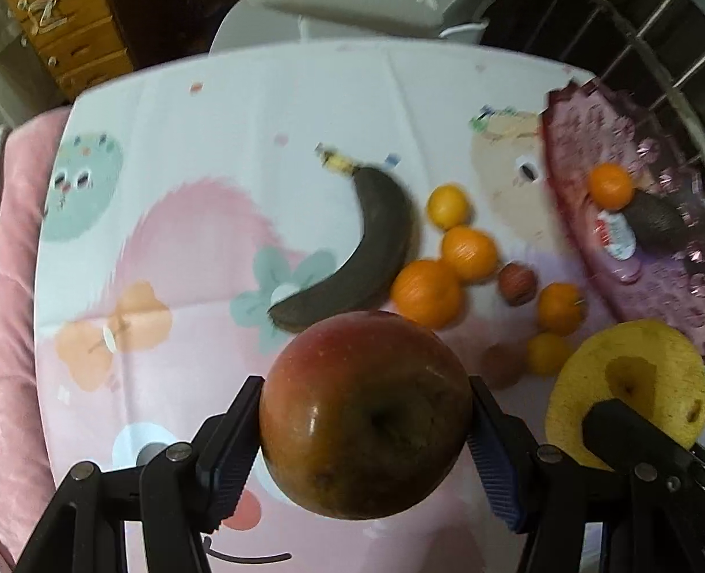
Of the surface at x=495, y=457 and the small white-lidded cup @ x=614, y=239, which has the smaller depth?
The surface at x=495, y=457 is nearer.
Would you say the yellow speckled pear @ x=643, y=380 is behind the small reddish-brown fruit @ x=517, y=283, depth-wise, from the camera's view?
No.
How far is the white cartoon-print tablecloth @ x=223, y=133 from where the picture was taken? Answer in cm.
It's 26.0 cm away.
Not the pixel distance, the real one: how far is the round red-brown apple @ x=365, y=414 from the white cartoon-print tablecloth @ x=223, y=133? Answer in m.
approx 0.263 m
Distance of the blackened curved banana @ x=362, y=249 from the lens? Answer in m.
0.220 m or so.
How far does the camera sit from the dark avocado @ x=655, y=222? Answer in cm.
Around 23.8 cm.
